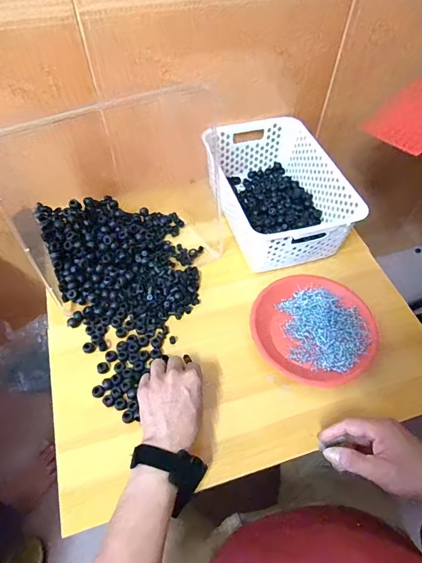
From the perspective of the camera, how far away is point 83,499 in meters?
0.436

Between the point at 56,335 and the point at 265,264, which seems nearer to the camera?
the point at 56,335

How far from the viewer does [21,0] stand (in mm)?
500

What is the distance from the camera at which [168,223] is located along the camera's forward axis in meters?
0.710

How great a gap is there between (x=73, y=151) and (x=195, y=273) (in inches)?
12.93

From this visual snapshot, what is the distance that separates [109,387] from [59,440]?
9.4cm

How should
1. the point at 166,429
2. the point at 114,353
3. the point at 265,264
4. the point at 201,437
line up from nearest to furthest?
the point at 166,429 < the point at 201,437 < the point at 114,353 < the point at 265,264

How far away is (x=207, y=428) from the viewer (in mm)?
478

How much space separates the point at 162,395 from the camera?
1.380 ft

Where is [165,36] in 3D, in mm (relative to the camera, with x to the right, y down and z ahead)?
(-71, -379, 576)

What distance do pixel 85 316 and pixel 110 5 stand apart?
46.1 centimetres

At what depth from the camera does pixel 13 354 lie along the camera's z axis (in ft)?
3.143

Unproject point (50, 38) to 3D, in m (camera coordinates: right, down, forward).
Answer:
(-0.237, -0.355, 0.543)

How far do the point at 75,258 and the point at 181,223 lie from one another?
0.221 metres

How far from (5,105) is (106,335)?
0.405 metres

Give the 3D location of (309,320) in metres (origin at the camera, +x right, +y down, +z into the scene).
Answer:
(0.159, 0.065, 0.572)

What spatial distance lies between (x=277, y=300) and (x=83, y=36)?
50.2cm

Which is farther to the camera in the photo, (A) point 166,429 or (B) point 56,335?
(B) point 56,335

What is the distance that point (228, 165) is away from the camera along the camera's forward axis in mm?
779

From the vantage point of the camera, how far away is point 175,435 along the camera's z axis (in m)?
0.398

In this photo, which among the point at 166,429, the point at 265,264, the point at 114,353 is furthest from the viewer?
the point at 265,264

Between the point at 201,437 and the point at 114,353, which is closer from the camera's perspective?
the point at 201,437

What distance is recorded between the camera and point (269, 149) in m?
0.779
